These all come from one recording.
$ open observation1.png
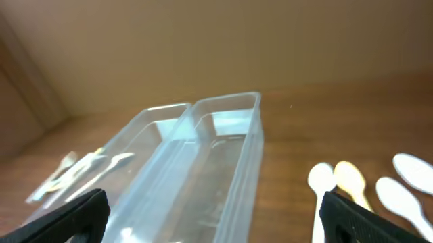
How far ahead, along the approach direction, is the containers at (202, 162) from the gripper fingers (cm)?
Approximately 28.2 centimetres.
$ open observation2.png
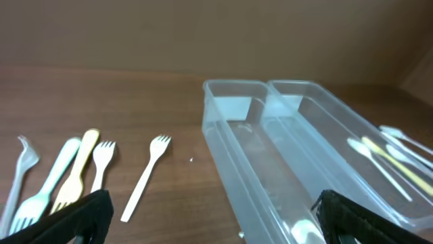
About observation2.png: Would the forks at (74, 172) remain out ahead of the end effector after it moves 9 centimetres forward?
yes
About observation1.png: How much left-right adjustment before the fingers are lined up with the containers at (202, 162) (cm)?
Roughly 2.5 centimetres to the left.
